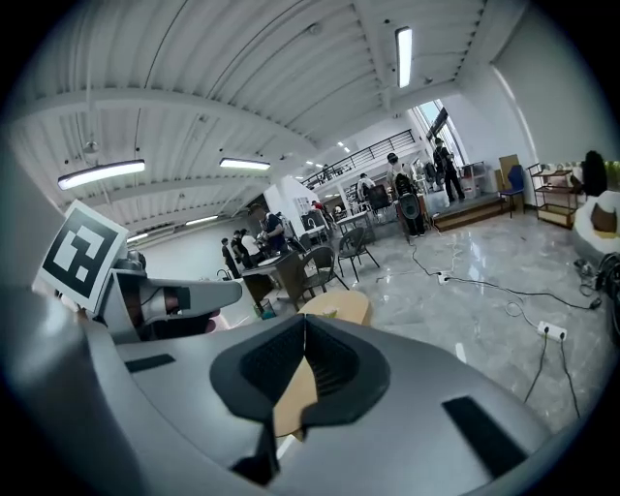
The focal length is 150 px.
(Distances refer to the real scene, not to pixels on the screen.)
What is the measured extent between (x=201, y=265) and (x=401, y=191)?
18.763 ft

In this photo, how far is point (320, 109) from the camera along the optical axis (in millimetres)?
2089

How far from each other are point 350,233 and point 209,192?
12.801 feet

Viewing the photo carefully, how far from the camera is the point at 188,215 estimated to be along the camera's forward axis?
3735mm

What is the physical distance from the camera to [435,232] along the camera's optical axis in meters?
2.329

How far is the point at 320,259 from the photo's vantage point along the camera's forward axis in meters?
1.893

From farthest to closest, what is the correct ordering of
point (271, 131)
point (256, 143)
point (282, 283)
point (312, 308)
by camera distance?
point (256, 143), point (271, 131), point (282, 283), point (312, 308)

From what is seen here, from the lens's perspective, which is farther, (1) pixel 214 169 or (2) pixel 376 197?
(2) pixel 376 197

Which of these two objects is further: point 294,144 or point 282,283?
point 294,144

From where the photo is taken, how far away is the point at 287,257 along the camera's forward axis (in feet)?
5.899

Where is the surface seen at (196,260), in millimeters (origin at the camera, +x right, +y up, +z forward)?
(-3606, -457, 4070)

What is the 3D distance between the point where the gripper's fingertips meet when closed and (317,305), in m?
1.017

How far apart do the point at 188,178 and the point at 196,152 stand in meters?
0.857

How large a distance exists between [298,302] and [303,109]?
10.465 feet

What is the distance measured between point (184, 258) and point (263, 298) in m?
3.598

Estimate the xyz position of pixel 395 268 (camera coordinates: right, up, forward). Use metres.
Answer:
(1.233, -0.321, 1.873)

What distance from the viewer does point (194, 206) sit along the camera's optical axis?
12.659 feet

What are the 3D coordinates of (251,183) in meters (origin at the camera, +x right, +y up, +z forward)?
(-1.596, 1.765, 3.821)

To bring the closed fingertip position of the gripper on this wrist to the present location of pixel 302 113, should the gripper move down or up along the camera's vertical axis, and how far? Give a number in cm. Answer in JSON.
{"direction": "up", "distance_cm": 238.5}

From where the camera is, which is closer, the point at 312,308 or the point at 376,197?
the point at 312,308

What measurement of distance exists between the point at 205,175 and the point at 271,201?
2.387 meters

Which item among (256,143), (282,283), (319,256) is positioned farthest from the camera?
(256,143)

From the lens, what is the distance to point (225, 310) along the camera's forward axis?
2.001 metres

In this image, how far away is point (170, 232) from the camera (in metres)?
3.581

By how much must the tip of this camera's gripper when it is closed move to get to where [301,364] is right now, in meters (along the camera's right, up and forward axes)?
(-0.021, -0.498, 0.465)

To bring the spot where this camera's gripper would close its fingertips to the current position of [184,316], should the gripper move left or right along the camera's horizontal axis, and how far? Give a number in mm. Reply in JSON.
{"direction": "left", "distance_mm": 100}

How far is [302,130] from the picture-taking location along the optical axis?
8.461ft
